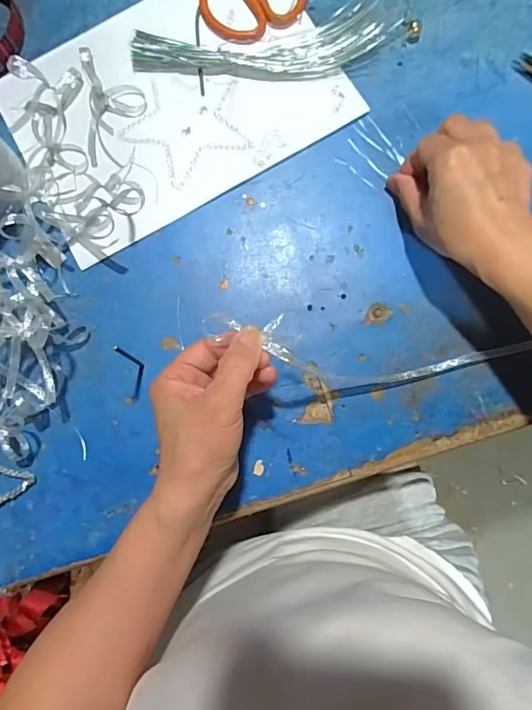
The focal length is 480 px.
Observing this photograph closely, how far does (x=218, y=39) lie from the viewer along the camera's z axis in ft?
1.467

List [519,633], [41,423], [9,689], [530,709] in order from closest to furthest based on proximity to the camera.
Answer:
[530,709] → [9,689] → [41,423] → [519,633]

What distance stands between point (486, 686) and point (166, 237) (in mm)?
381

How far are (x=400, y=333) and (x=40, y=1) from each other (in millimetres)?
463

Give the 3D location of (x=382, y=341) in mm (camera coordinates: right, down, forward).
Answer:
(100, -11, 418)

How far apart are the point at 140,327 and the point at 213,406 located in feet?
0.507

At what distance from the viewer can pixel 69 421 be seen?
40.7 centimetres

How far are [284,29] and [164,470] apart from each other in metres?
0.408

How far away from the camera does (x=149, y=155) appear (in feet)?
1.439

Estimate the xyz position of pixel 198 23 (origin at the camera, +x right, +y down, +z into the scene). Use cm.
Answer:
(-6.3, -30.9, 45.0)

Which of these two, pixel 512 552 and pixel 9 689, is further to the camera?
pixel 512 552

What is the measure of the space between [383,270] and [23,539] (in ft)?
1.274

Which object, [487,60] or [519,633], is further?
[519,633]

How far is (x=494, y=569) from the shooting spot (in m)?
1.038

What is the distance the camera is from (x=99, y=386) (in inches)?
16.26

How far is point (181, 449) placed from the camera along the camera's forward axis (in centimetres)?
29.7

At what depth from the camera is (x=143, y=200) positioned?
0.433 meters

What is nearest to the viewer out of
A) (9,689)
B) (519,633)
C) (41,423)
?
(9,689)

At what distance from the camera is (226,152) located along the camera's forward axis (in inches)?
17.28

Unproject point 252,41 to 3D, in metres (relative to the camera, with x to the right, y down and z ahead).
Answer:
(-0.013, -0.289, 0.448)

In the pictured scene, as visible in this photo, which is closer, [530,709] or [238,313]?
[530,709]

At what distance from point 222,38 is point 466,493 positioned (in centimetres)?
97.2

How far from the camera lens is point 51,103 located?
432 mm
